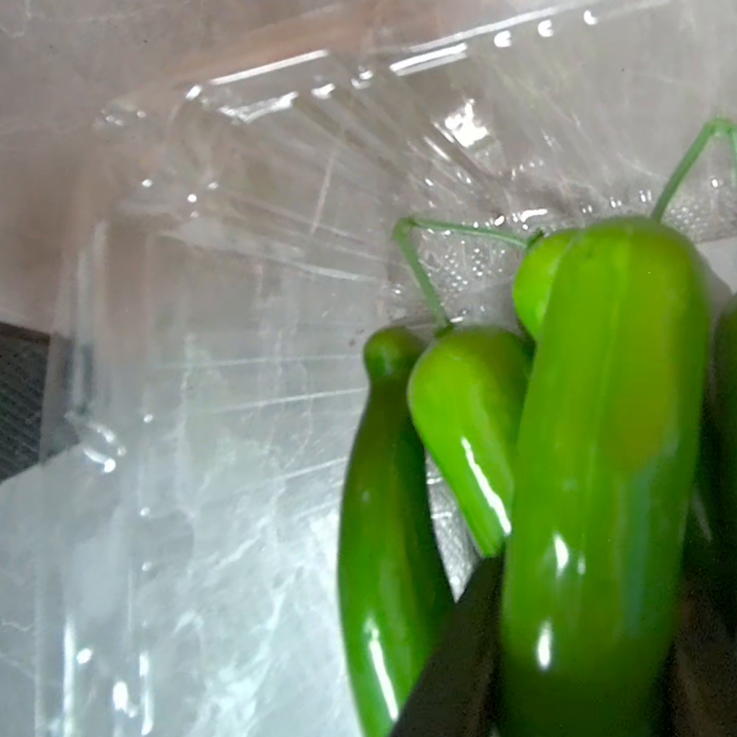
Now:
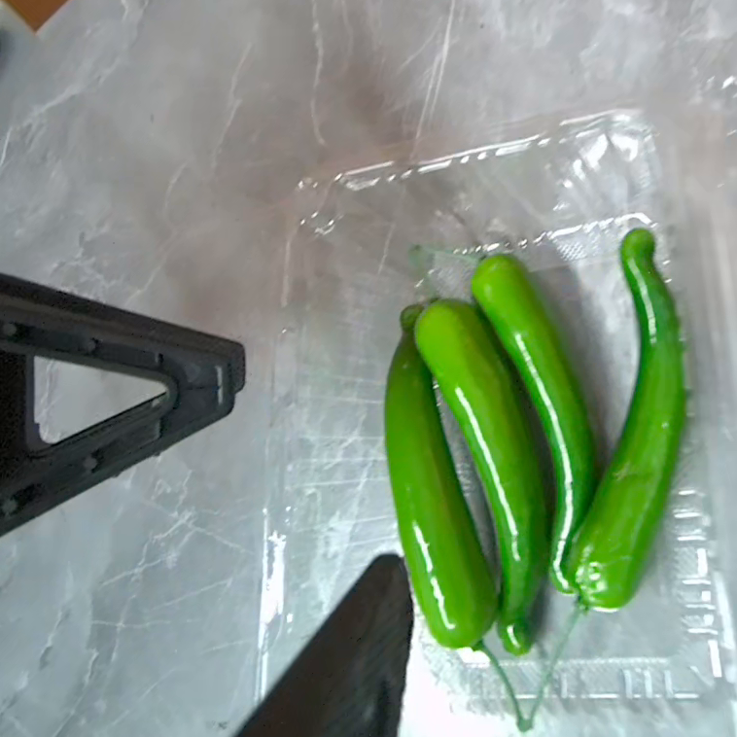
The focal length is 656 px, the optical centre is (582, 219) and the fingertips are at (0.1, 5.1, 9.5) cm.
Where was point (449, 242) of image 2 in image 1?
[444, 208]
